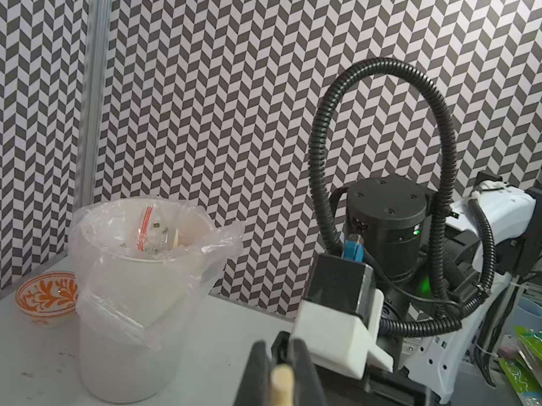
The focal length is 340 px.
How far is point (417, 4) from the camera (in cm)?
65.2
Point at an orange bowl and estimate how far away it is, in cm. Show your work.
Pixel: (47, 293)
Edge pixels: (46, 273), (46, 325)
Span in the image = 325 − 273 = 52 px
Physical span ≈ 8.9 cm
Depth = focal length × physical span / span in the image = 340 × 8.9 / 52 = 58.2 cm
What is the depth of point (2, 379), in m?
0.502
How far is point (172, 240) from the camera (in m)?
0.584
